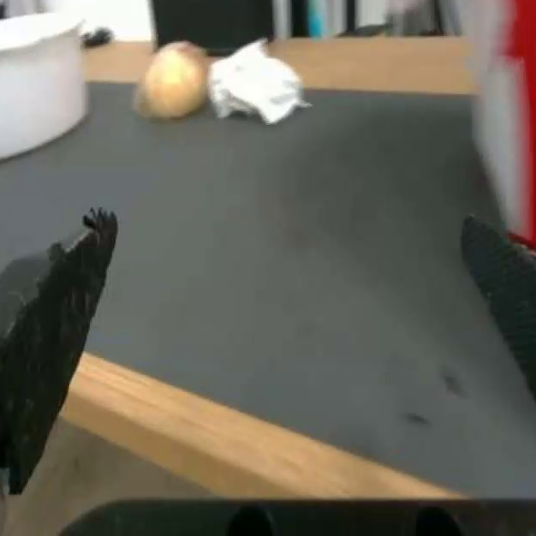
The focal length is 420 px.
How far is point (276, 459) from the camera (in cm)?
18.6
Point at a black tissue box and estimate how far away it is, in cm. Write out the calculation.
Pixel: (221, 14)
Edges: (154, 22), (272, 8)
Size in pixels = √((272 − 154)² + (22 − 8)²) = 119 px
Real size ≈ 21.5 cm
Depth = focal length × real size / size in pixels = 420 × 21.5 / 119 = 75.9 cm
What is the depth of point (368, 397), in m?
0.20
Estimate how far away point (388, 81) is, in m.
0.55
